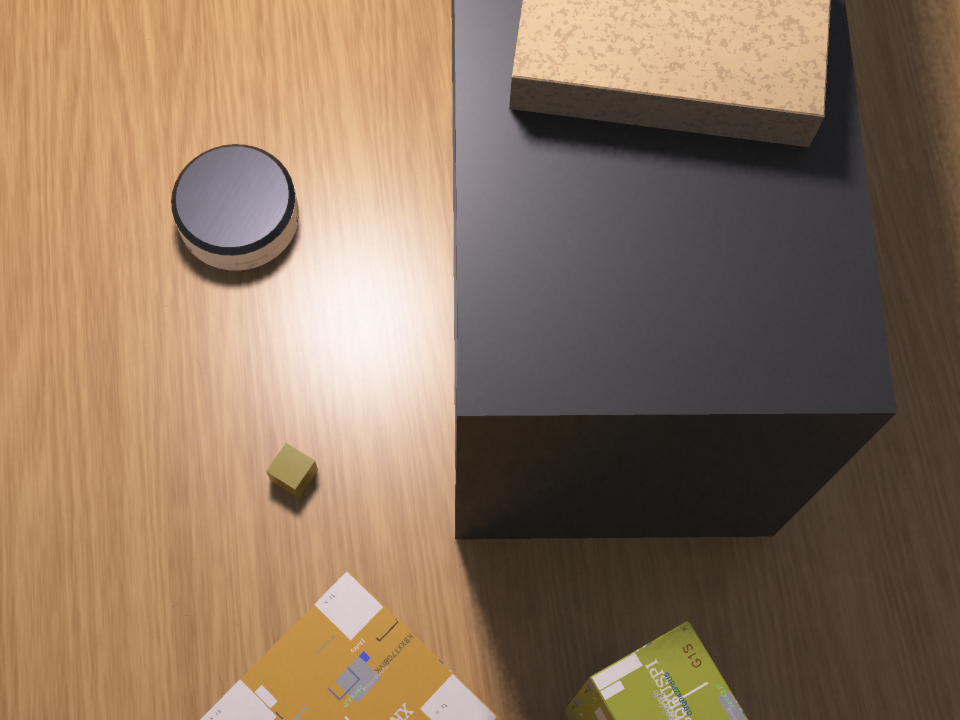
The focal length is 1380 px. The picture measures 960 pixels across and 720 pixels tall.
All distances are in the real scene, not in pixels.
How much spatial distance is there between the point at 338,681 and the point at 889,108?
574 mm

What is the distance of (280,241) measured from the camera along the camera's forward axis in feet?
3.120

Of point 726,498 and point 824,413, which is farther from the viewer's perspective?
point 726,498

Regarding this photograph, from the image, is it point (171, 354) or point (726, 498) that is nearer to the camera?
point (726, 498)

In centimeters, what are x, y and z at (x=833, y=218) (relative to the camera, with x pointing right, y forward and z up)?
(17.7, 69.2, 7.1)

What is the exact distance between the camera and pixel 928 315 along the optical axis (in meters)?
0.964

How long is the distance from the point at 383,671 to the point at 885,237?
0.467 m

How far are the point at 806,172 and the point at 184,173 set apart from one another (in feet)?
1.469

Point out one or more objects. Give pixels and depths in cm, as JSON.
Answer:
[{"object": "can", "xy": [235, 207], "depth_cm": 94.3}]

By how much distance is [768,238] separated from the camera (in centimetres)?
68.8

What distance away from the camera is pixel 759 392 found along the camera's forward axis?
659 millimetres

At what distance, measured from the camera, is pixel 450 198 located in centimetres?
98.8

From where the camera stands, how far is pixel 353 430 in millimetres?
927

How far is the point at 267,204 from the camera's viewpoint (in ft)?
3.098

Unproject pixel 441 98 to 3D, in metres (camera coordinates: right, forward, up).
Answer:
(-0.028, 1.015, 0.193)

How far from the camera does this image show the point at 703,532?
35.19 inches

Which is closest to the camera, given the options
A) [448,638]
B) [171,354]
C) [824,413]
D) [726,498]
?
[824,413]

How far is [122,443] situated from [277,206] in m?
0.191
